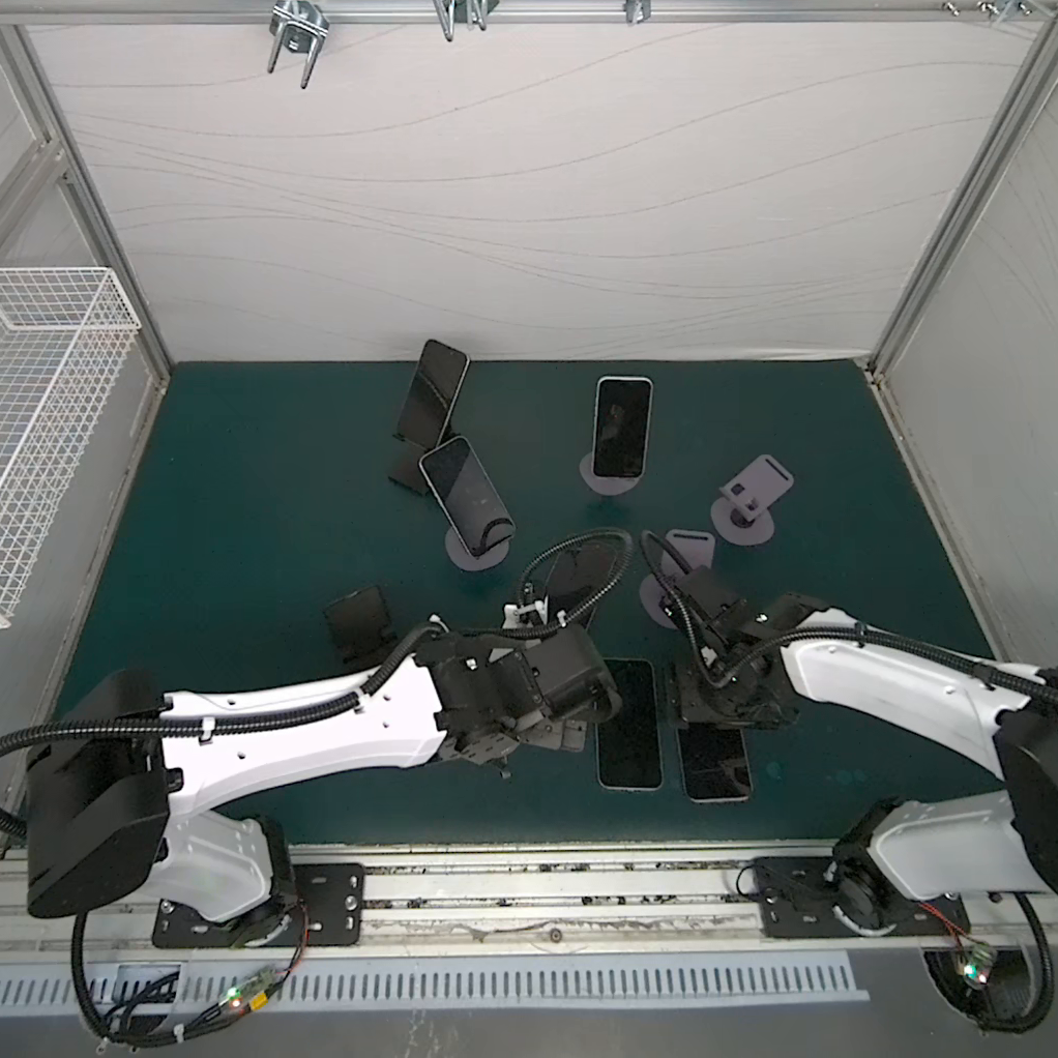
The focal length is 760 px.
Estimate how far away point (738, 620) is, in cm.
71.3
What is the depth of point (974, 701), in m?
0.49
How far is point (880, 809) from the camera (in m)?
0.70
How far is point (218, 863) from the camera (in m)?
0.56
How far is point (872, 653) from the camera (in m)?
0.57
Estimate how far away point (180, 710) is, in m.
0.45
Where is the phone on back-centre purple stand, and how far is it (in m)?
(453, 469), 0.949 m
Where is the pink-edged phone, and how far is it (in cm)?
(564, 575), 99.0 cm
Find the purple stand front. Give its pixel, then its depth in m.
(743, 515), 0.996 m
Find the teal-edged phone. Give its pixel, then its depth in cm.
(627, 760), 87.3 cm
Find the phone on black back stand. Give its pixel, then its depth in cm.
(416, 423), 106.0 cm
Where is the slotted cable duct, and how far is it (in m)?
(816, 973), 0.722 m
